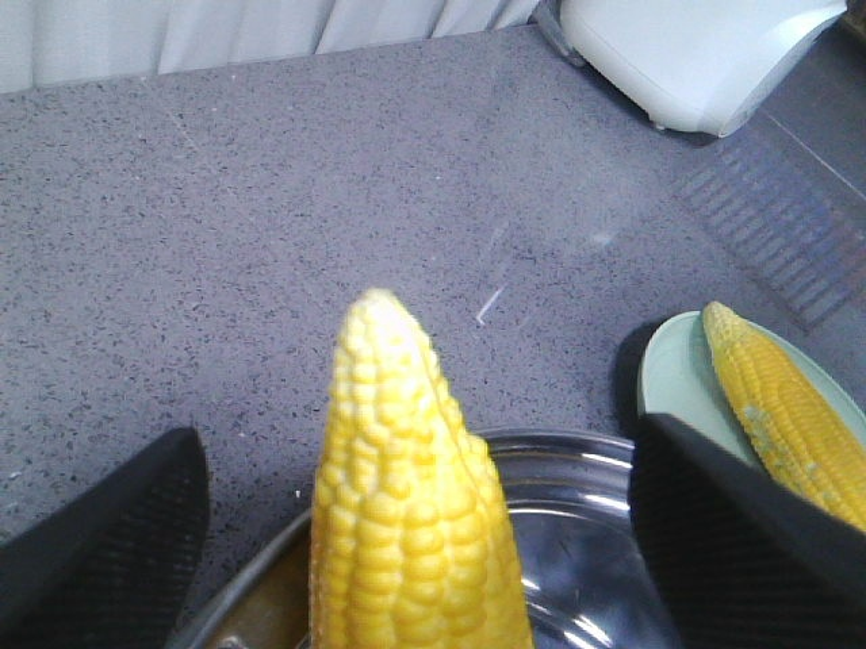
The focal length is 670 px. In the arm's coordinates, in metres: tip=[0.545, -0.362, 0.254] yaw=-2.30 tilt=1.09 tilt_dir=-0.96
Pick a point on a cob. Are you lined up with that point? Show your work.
Cob: pixel (416, 561)
Where the gripper would land, going straight down: (420, 460)
Error right in the image ≈ 0.002 m
Error up in the image ≈ -0.016 m
Image right, in the arm's axes = (cos(yaw), sin(yaw)) = (cos(-2.30), sin(-2.30)) = (-0.666, -0.746)
Image up, in the arm's axes = (-sin(yaw), cos(yaw)) = (0.746, -0.666)
Move = error right * image right + error up * image up = 0.002 * (-0.666, -0.746) + (-0.016) * (0.746, -0.666) = (-0.013, 0.009) m
Target = tip + move = (0.545, -0.362) + (-0.013, 0.009) = (0.532, -0.353) m
Distance to move = sqrt((-0.013)^2 + 0.009^2) = 0.016 m
Lined up (within 0.02 m)? 0.016 < 0.02, so yes
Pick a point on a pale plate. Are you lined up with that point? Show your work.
Pale plate: pixel (678, 384)
Where the gripper would land, going straight down: (420, 460)
Error right in the image ≈ 0.255 m
Error up in the image ≈ 0.163 m
Image right, in the arm's axes = (cos(yaw), sin(yaw)) = (cos(-2.30), sin(-2.30)) = (-0.666, -0.746)
Image up, in the arm's axes = (-sin(yaw), cos(yaw)) = (0.746, -0.666)
Move = error right * image right + error up * image up = 0.255 * (-0.666, -0.746) + 0.163 * (0.746, -0.666) = (-0.048, -0.299) m
Target = tip + move = (0.545, -0.362) + (-0.048, -0.299) = (0.497, -0.661) m
Distance to move = sqrt((-0.048)^2 + (-0.299)^2) = 0.303 m
Lined up (within 0.02 m)? 0.303 >= 0.02, so no
